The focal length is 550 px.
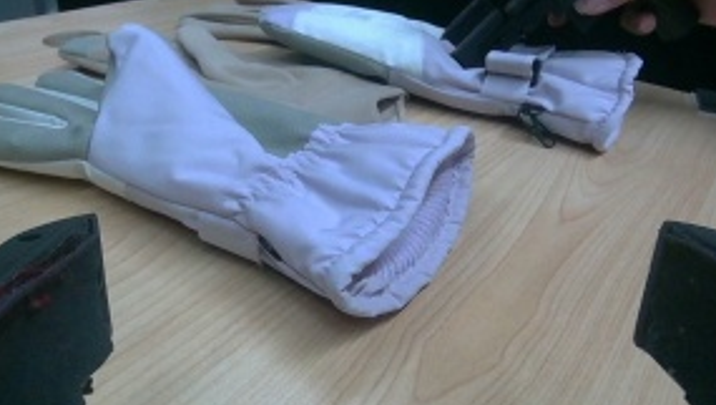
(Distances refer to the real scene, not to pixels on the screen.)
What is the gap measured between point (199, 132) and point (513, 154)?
173 millimetres

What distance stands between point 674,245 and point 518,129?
0.257 meters

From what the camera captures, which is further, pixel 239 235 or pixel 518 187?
pixel 518 187

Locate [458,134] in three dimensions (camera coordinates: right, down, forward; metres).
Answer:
(0.038, -0.026, 0.212)

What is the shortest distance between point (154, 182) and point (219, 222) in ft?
0.113

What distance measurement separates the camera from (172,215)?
8.12 inches

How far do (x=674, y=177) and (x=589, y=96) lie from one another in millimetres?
61

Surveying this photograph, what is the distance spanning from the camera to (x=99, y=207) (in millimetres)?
228

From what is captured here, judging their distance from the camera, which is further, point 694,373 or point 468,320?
point 468,320

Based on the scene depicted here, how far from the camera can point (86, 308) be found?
0.079 metres

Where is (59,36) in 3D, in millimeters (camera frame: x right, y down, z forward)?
(-243, -135, 430)

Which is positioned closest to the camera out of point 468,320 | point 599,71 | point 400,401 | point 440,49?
point 400,401

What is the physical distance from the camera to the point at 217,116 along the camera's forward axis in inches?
8.78

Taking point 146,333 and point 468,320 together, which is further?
point 468,320

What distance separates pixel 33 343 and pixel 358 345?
0.394 feet

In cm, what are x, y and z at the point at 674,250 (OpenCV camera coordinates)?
(4.9, 0.8, 8.8)

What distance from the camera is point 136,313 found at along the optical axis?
0.583ft

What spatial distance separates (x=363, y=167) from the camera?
0.203 m

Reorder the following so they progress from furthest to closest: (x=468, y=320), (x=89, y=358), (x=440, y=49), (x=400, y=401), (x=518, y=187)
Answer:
(x=440, y=49) > (x=518, y=187) > (x=468, y=320) > (x=400, y=401) > (x=89, y=358)

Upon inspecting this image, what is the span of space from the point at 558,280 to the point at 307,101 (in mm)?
173

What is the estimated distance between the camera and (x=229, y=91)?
0.276 m

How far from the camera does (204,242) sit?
21.4 cm

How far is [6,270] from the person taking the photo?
0.217ft
